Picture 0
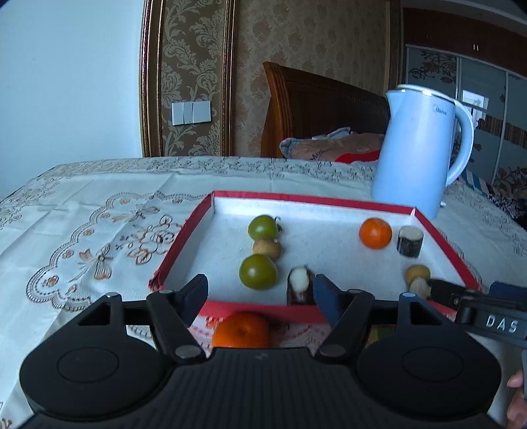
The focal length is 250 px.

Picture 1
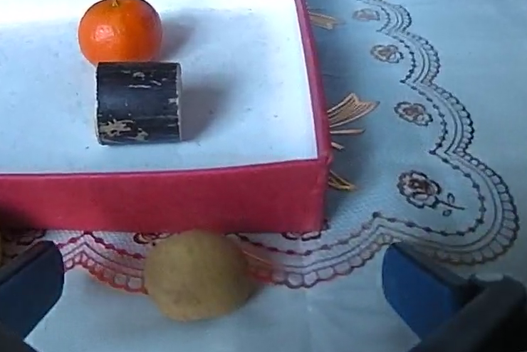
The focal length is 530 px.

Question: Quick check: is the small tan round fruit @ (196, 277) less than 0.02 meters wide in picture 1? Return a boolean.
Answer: false

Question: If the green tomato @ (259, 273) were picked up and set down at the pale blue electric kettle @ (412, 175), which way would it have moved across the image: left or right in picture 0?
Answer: right

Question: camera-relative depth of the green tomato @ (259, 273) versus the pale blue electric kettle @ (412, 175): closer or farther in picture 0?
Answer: closer

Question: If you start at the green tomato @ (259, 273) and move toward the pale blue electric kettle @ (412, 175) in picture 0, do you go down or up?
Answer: up

